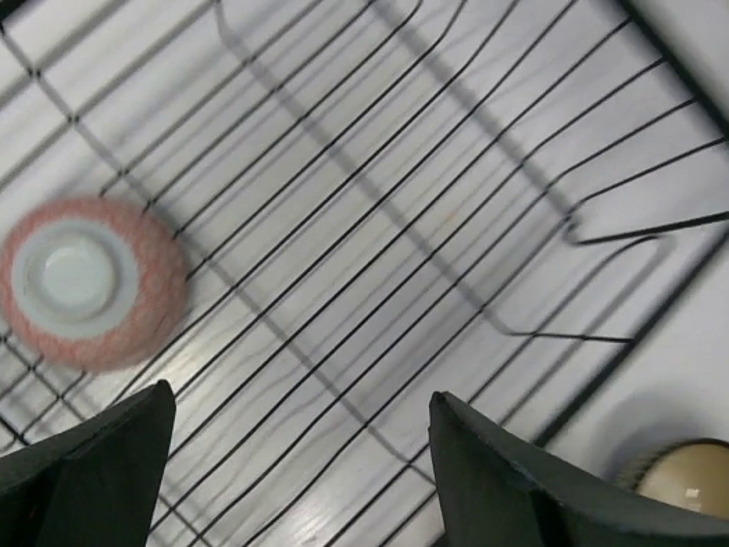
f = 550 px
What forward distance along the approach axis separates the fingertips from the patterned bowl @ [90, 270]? 0.14 m
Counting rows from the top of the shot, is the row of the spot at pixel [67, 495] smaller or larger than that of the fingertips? Larger
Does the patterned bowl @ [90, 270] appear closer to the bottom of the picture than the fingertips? No
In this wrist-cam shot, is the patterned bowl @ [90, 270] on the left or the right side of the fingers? Left
